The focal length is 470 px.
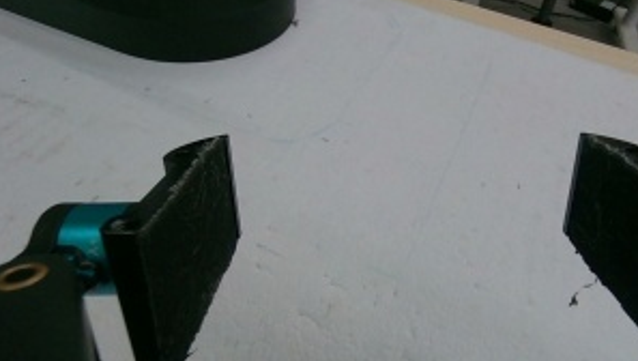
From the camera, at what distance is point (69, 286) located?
0.066 metres

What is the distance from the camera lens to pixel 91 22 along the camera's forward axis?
0.317m

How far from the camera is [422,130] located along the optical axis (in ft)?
0.912

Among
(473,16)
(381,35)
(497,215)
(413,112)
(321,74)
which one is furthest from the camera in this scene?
(473,16)

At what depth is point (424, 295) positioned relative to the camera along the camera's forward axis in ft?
0.660

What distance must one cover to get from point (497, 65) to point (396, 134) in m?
0.116

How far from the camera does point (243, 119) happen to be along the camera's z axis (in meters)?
0.280

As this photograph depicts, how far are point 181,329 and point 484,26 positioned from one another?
1.189 ft

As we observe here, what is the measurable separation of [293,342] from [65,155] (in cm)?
15.9

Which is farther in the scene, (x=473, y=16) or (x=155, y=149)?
(x=473, y=16)

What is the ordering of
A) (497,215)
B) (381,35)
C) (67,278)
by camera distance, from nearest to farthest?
(67,278)
(497,215)
(381,35)

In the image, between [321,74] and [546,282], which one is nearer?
[546,282]

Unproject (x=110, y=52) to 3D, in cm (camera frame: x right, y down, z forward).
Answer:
(-13.5, -8.4, 32.1)

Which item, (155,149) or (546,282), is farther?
(155,149)

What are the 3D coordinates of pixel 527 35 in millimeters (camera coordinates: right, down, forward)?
(169, -118, 365)

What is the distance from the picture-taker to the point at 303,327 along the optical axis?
19.0 cm

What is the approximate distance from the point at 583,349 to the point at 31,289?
7.82 inches

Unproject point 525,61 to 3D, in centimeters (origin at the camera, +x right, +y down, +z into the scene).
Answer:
(15.5, -9.0, 33.8)

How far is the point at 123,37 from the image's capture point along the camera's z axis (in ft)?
1.026

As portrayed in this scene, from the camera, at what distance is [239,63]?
31.9 centimetres

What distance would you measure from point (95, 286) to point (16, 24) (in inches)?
13.14

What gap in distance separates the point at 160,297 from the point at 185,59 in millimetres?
264

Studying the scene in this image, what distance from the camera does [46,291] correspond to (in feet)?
0.215
